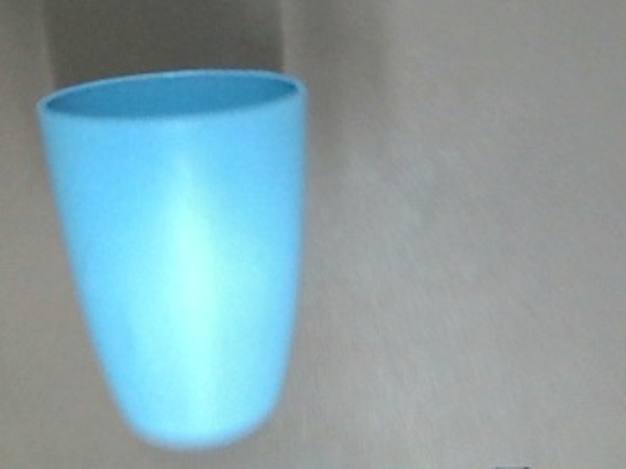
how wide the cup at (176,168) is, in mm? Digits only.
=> 64
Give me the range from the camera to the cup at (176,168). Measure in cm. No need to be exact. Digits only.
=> 20
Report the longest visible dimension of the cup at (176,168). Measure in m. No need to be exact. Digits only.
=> 0.11
